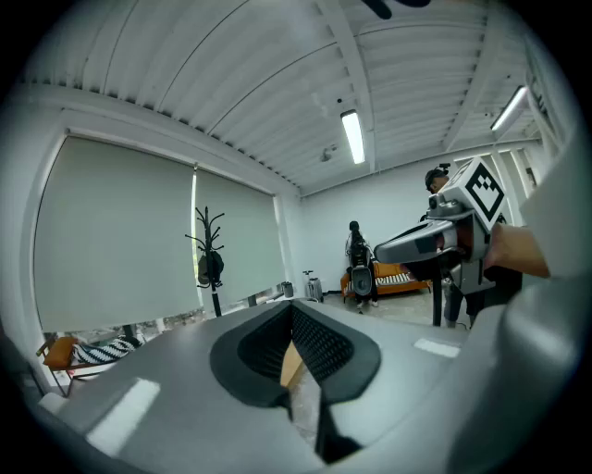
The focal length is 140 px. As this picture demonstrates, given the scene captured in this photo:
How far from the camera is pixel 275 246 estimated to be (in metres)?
2.746

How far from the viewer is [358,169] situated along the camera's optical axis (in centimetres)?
298.3

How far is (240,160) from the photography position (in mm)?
2002

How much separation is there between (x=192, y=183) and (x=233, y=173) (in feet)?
2.187

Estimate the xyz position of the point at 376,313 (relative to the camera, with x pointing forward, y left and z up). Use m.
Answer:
(1.890, -1.343, -1.279)

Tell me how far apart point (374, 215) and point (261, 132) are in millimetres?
2850

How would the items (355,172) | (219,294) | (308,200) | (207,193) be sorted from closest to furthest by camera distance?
(219,294) → (207,193) → (355,172) → (308,200)

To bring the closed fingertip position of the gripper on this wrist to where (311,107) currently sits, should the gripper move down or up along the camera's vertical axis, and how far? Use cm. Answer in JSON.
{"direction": "up", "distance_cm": 168.1}

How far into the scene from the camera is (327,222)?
3510 millimetres

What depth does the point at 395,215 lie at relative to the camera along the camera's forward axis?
2.728m

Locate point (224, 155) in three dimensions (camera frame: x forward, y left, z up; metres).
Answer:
(1.745, 1.006, 1.165)

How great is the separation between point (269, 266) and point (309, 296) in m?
1.171

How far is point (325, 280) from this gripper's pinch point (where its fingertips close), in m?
3.660

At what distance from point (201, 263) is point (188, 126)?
172.1 centimetres

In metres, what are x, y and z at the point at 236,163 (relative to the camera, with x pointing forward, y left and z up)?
(1.975, 0.904, 1.135)

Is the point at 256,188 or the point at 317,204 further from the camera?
the point at 317,204

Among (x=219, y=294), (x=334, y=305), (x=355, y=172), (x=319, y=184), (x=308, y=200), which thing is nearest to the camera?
(x=219, y=294)

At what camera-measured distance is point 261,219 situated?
2569mm

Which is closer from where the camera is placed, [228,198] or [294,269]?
[228,198]

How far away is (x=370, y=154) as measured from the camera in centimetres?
218.3

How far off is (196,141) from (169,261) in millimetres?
1485

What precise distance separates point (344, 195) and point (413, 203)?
1.658m

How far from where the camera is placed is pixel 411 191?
2541 millimetres

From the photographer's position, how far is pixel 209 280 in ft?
3.507

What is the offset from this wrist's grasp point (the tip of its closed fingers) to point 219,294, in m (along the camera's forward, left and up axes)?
(1.449, 0.939, -0.707)

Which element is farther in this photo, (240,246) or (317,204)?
(317,204)

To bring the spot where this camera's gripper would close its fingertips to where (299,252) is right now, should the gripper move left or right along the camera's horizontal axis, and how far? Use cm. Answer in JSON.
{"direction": "right", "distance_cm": 12.3}
